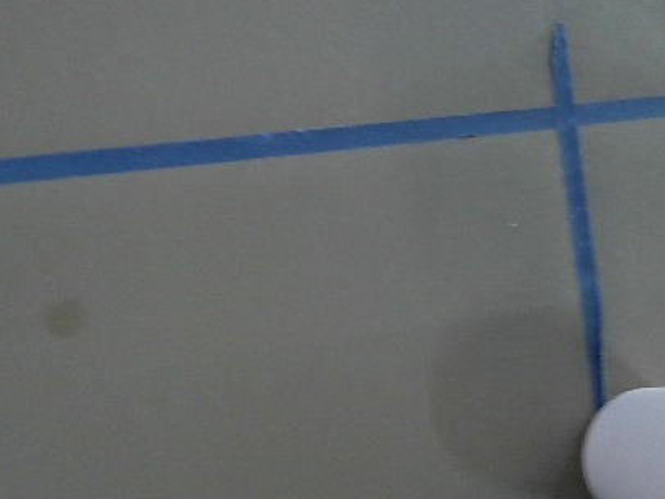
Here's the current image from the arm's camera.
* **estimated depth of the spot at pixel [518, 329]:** 31.9 cm.
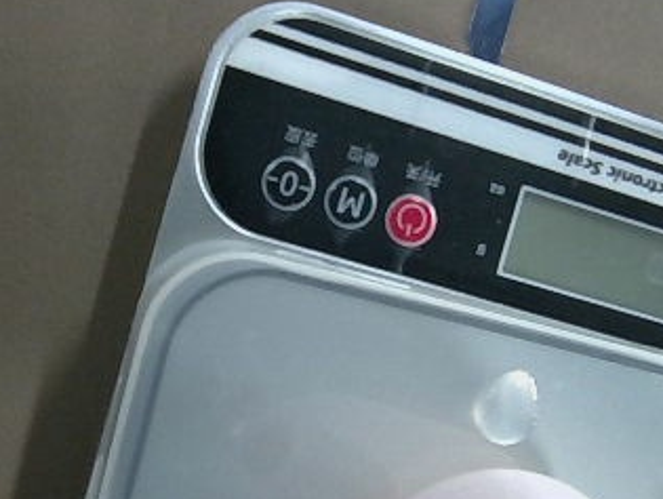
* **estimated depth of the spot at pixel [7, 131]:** 21.8 cm.
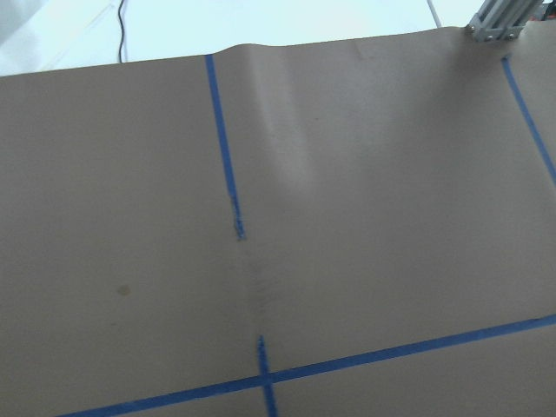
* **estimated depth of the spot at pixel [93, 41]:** 64.1 cm.
